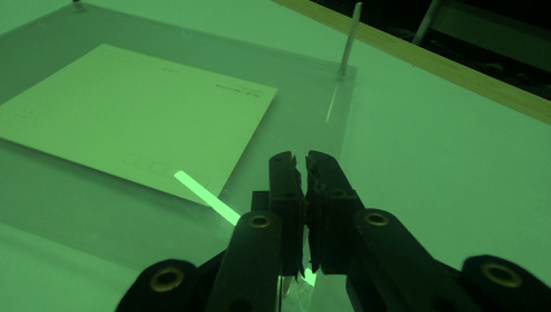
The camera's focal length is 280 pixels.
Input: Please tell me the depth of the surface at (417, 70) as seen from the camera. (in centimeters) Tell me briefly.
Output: Estimated at 32.4cm.
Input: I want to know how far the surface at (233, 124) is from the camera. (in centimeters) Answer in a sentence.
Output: I'd estimate 23.0cm.
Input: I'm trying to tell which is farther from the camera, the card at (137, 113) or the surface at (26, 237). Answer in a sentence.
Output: That would be the card at (137, 113).
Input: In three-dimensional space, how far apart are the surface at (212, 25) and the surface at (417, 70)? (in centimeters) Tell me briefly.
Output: Roughly 24.8cm in a straight line.
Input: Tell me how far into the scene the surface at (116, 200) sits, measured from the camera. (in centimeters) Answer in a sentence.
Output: The depth is 17.9cm.
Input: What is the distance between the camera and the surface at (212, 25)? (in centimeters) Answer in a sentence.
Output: I'd say 34.0cm.
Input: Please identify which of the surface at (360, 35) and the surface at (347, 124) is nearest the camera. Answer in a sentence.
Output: It looks like the surface at (347, 124) is nearer.
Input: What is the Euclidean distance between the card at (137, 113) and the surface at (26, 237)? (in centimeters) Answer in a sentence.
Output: It comes to 11.1cm.
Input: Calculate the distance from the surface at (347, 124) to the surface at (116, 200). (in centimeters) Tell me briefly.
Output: Looks like 18.9cm.
